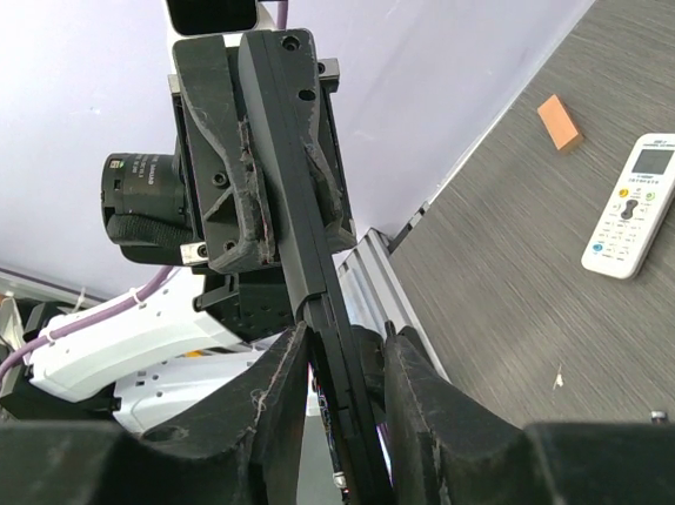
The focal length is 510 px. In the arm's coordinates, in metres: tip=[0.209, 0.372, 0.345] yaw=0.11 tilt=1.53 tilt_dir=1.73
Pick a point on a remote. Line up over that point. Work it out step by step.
Remote: pixel (656, 165)
Where the gripper would land: (346, 341)
Gap right in the image ≈ 0.042 m
Gap up in the image ≈ 0.259 m
Image right, in the arm's axes = (cos(yaw), sin(yaw)) = (cos(0.11), sin(0.11)) = (0.994, 0.110)
Image up, in the arm's axes = (-sin(yaw), cos(yaw)) = (-0.110, 0.994)
Move = gap right × image right + gap up × image up = 0.042 × (0.994, 0.110) + 0.259 × (-0.110, 0.994) = (0.013, 0.262) m
Goal = tip + move = (0.209, 0.372) + (0.013, 0.262) = (0.222, 0.634) m
Length of the move = √(0.013² + 0.262²) = 0.262 m
Lined up to begin with (within 0.02 m)? 0.262 ≥ 0.02, so no
